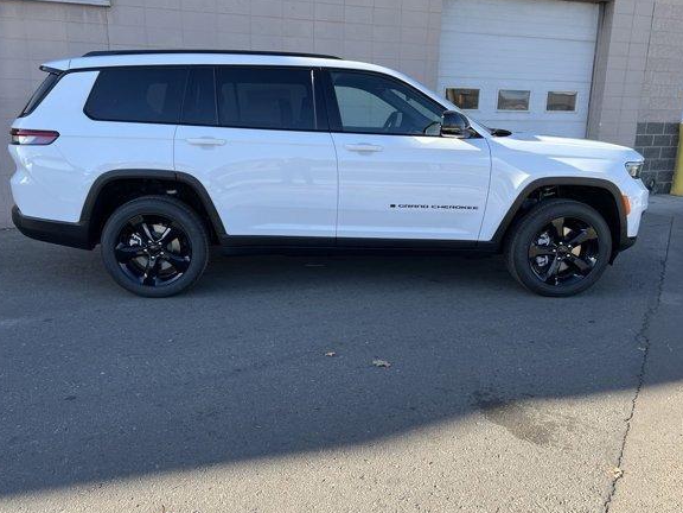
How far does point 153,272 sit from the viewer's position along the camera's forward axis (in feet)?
17.2

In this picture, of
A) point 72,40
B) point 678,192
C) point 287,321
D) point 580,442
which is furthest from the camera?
point 678,192

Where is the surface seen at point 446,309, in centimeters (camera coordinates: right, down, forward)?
(86, 43, 517)

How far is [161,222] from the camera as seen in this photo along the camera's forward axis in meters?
5.17

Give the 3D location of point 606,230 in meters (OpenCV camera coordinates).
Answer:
(2.24, -0.22, 5.39)

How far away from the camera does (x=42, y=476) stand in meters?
2.85

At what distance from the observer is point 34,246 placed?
276 inches

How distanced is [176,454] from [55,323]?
2.15 m

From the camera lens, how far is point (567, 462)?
10.1 feet

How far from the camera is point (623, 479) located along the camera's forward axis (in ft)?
9.76

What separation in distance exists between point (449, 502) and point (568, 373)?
1643 millimetres

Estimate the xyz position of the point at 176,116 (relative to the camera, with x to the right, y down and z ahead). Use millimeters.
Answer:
(-1320, -1112, 5015)

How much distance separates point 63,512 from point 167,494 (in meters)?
0.43

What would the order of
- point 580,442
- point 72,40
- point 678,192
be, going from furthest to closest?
point 678,192, point 72,40, point 580,442

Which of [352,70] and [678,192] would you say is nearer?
[352,70]

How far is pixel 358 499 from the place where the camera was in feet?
9.07

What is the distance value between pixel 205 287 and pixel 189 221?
0.74m

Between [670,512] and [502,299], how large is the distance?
2.80m

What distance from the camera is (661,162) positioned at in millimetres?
11854

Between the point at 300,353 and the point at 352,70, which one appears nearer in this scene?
the point at 300,353

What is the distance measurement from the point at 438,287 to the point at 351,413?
2.49m

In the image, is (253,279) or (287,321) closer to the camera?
(287,321)

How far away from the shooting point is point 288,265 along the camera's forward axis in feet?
20.8
